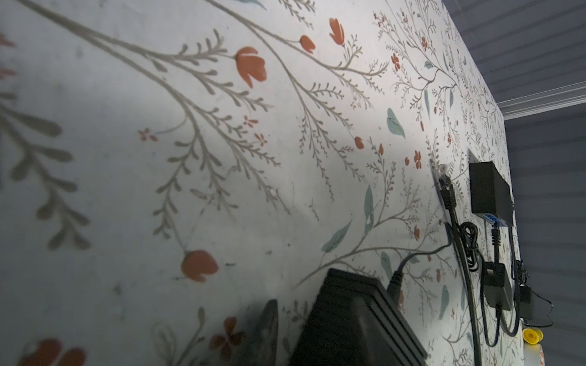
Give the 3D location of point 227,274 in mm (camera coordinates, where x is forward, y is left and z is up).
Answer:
(93, 22, -30)

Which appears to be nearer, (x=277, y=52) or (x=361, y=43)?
(x=277, y=52)

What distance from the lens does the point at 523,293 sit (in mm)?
470

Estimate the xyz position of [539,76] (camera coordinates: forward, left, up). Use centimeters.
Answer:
(52.8, -57.2, 23.2)

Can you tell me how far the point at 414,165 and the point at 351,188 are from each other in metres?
0.097

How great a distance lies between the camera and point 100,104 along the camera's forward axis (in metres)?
0.073

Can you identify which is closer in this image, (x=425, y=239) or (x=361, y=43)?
(x=361, y=43)

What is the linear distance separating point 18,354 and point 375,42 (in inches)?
8.58

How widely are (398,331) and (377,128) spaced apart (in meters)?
0.115

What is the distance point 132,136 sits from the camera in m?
0.077

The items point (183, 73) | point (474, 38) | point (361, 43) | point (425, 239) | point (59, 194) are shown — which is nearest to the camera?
point (59, 194)

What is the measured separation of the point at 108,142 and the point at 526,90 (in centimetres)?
85.8

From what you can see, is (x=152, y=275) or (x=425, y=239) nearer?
(x=152, y=275)

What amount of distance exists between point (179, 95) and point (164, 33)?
0.063ft

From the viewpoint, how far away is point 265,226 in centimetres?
10.5

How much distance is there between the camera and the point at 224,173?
0.095 meters

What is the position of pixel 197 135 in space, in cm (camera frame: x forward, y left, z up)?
(8.9, 3.2, 1.5)

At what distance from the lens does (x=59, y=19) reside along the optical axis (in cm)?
6.8

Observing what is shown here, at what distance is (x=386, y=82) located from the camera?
0.189 m

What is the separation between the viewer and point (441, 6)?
0.318m

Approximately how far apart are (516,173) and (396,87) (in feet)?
2.252

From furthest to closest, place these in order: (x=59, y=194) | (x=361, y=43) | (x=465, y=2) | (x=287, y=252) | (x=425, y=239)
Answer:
(x=465, y=2), (x=425, y=239), (x=361, y=43), (x=287, y=252), (x=59, y=194)

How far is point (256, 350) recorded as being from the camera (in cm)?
7.3
